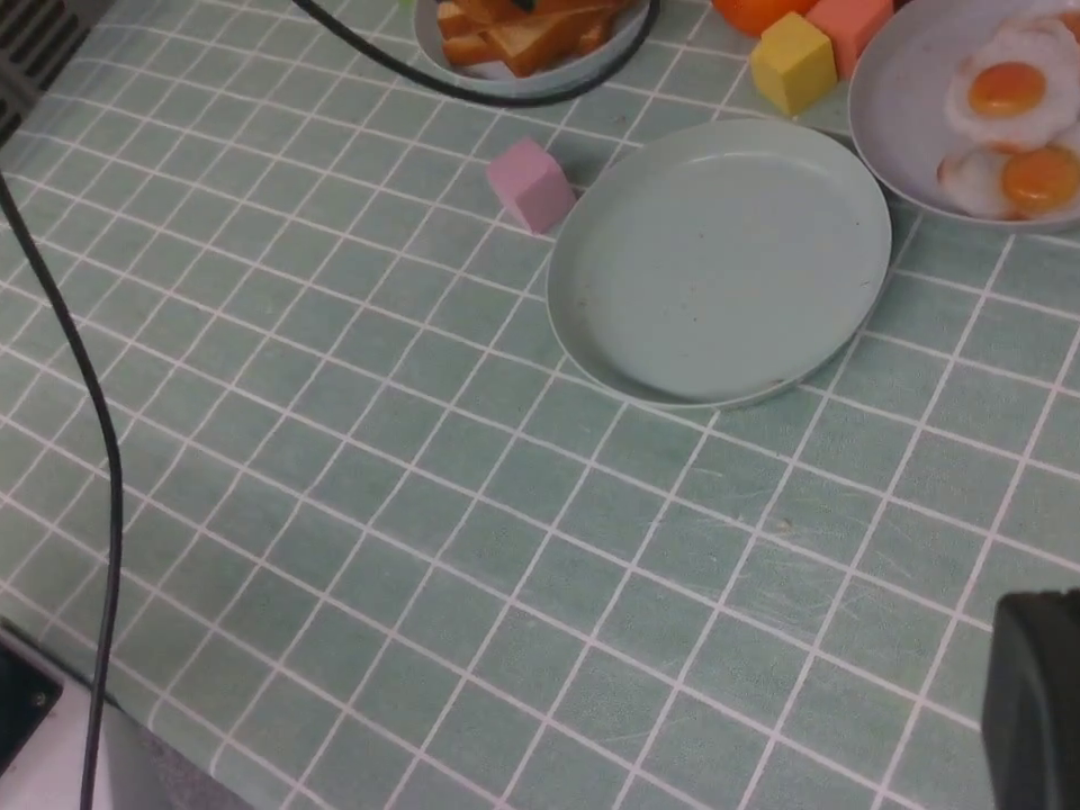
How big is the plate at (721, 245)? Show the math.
Real size ≈ 18.9 cm
Opposite edges: (548, 267), (888, 260)
Size in pixels = √((888 - 548)² + (267 - 260)²) = 340 px
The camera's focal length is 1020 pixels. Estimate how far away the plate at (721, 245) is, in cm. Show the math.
Depth = focal length · real size / size in pixels = 1020 · 18.9 / 340 = 56.7 cm
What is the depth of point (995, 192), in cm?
53.0
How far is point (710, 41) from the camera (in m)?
0.657
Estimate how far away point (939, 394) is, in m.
0.495
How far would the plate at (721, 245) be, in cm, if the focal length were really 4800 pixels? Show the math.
Depth = focal length · real size / size in pixels = 4800 · 18.9 / 340 = 266.8 cm
